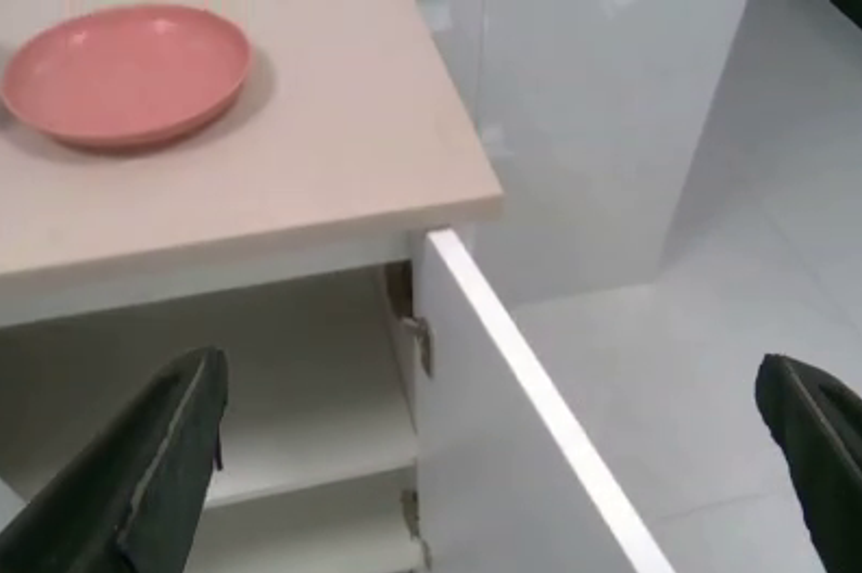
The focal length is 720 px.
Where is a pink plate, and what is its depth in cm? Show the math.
Position in the image: (131, 74)
Edge pixels: (5, 75), (246, 75)
Apparent size = 246 − 5 = 241 px
True size ≈ 16.6 cm
Depth = focal length × true size / apparent size = 720 × 16.6 / 241 = 49.6 cm
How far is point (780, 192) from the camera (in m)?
1.567
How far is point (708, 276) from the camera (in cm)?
143.5
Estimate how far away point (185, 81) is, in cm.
51.7
